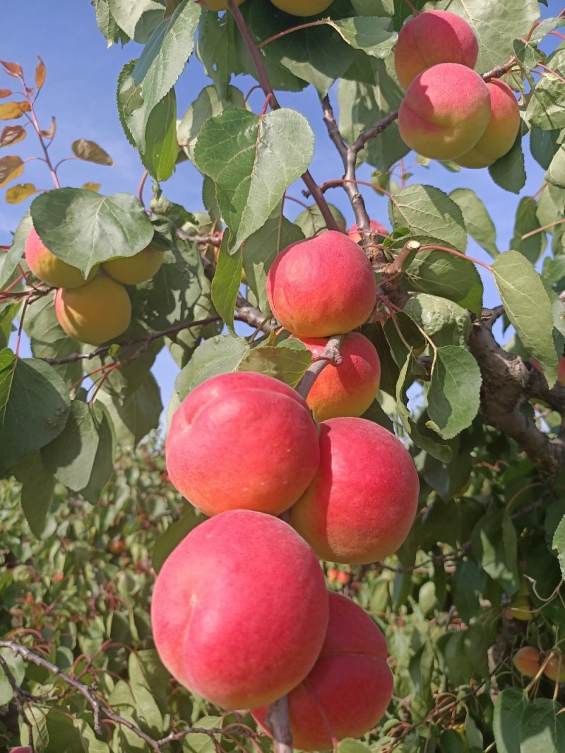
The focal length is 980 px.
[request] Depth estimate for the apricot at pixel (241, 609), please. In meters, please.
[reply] 0.277 meters.
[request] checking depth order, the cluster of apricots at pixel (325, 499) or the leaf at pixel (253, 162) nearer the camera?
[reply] The cluster of apricots.
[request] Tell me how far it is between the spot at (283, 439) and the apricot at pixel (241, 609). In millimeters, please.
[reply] 59 millimeters.
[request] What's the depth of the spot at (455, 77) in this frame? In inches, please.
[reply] 19.9 inches.
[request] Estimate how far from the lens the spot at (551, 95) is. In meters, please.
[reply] 0.518 meters.
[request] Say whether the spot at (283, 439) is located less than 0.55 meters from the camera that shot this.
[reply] Yes.
